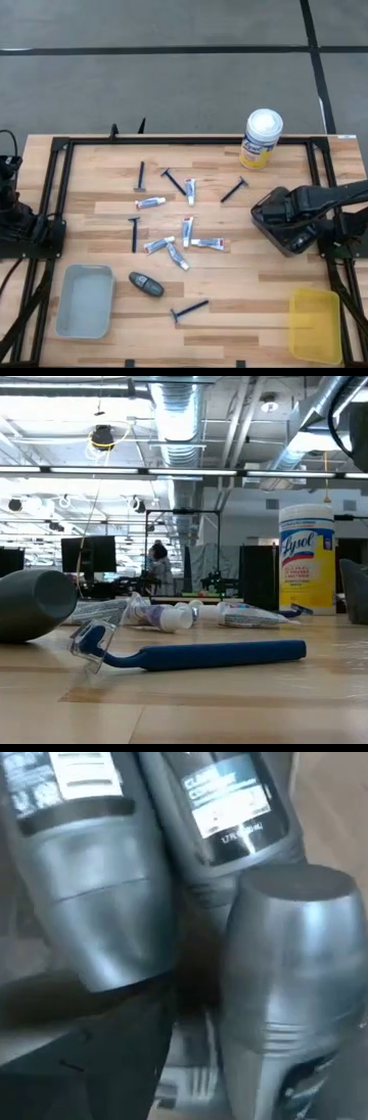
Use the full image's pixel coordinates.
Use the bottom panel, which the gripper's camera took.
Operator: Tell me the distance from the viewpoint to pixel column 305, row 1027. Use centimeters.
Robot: 8.7
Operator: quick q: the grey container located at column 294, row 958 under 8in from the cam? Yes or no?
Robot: Yes.
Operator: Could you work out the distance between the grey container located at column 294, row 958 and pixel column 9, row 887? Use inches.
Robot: 4.4
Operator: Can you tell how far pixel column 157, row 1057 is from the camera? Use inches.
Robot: 3.7
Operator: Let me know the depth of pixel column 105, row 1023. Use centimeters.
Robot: 8.0
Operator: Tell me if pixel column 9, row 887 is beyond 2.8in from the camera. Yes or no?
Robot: Yes.
